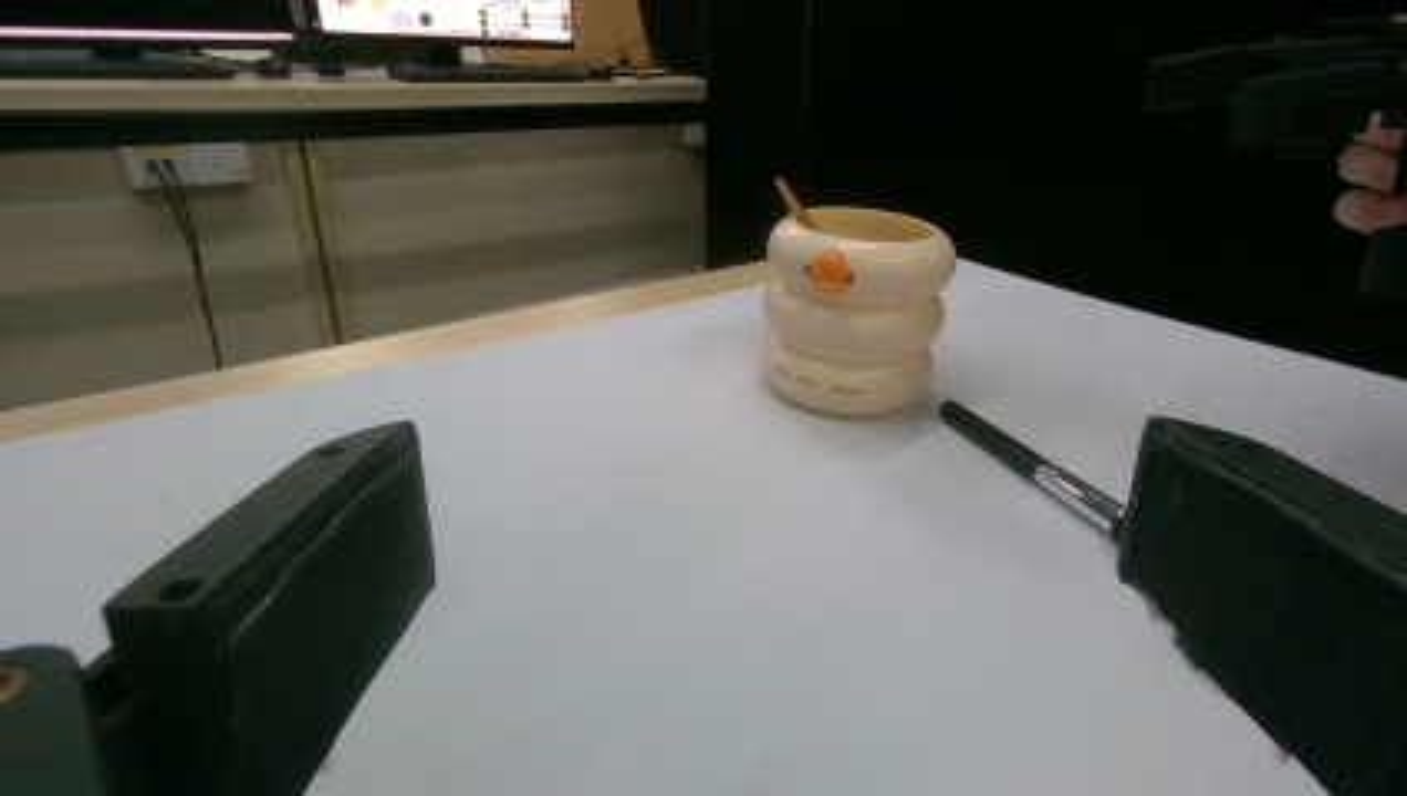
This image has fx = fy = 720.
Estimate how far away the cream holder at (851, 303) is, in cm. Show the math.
True size ~ 9.5 cm
Edge pixels: (768, 311), (944, 311)
Size in the image = 944 - 768 = 176 px
Distance from the camera = focal length * true size / size in the image = 720 * 9.5 / 176 = 38.9 cm
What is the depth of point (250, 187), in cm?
126.4
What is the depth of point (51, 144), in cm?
81.3
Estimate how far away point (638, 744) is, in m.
0.21
